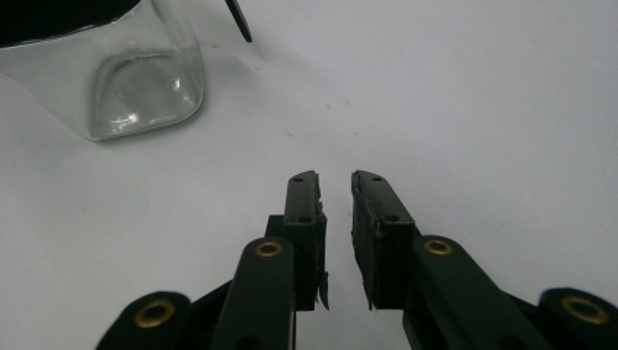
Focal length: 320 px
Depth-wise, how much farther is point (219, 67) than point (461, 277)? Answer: 13.2 cm.
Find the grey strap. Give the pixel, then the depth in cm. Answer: I'd need a view that shows the grey strap, and this one doesn't.
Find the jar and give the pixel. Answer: (139, 80)
